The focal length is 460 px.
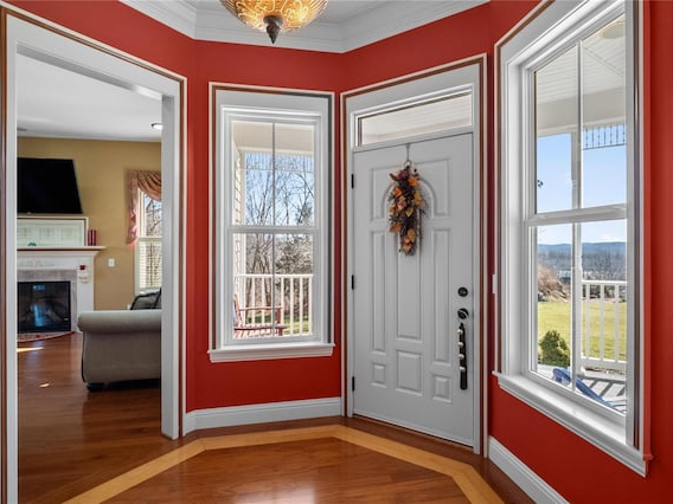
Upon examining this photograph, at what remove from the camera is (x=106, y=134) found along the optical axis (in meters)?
7.24

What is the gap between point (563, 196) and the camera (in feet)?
7.61

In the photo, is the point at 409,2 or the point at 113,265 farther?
the point at 113,265

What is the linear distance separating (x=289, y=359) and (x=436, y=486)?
1.48 metres

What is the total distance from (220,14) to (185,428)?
3.03 metres

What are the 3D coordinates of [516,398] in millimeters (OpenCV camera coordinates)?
(1015, 826, 2588)

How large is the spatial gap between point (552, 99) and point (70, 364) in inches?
223

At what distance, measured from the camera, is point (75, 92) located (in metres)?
5.41

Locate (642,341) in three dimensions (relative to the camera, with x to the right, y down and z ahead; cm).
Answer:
(110, 32, 163)

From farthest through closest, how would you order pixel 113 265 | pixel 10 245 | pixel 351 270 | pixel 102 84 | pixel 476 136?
1. pixel 113 265
2. pixel 102 84
3. pixel 351 270
4. pixel 476 136
5. pixel 10 245

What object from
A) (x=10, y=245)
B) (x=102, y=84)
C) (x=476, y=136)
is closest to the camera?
(x=10, y=245)

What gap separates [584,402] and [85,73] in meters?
3.28

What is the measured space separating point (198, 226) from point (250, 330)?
92 cm

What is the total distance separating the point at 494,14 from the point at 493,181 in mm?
1032

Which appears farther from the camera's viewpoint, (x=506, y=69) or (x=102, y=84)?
(x=102, y=84)

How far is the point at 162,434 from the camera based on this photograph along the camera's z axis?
3.37 meters

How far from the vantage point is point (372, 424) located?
11.5 feet

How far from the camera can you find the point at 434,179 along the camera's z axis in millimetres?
3225

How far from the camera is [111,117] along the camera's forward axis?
6371 mm

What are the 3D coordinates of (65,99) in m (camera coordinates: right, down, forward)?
(-3.26, -1.84, 5.67)

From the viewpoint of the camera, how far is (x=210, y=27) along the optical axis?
3449mm

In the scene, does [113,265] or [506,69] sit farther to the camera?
[113,265]

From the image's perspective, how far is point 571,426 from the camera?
2057 mm
